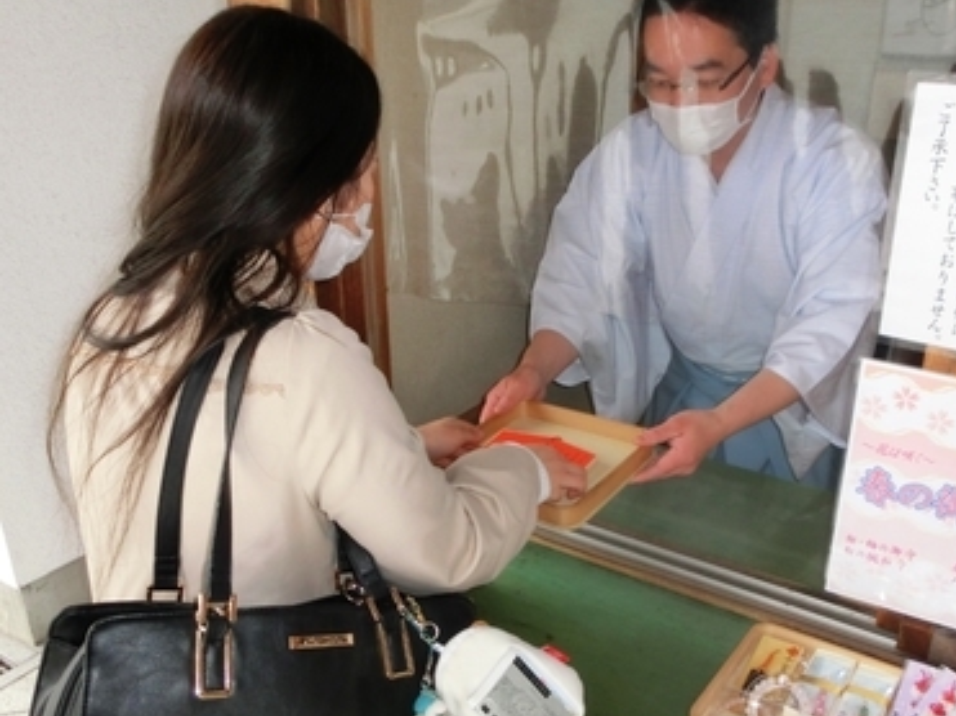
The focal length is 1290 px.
Input: Depth-wise, the wooden tray at (588, 439) or the woman with long dark hair at (307, 372): which comes first?
Output: The woman with long dark hair is the nearer one.
Input: I want to know how far the woman with long dark hair at (307, 372) is from the wooden tray at (588, 439).
Output: Around 2.5 ft.
